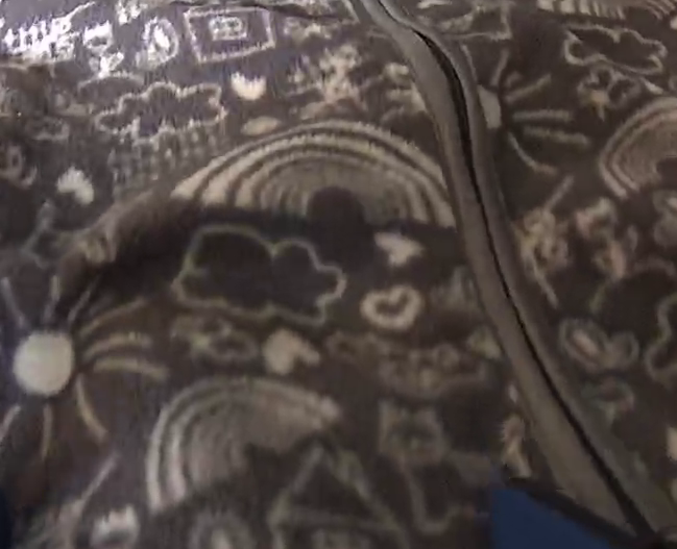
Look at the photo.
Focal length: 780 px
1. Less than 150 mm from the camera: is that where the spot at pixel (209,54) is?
no
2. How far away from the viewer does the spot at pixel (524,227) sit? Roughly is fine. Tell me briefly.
Maybe 198 mm.
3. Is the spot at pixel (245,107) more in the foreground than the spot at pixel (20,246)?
no
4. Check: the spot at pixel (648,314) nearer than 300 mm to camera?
yes
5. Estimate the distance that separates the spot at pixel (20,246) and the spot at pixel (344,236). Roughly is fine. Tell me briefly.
79 mm or so.
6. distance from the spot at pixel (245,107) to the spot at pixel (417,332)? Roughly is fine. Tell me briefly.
Roughly 90 mm.
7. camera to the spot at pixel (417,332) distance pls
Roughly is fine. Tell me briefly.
174 mm.
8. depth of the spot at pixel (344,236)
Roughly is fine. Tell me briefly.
189 mm from the camera.
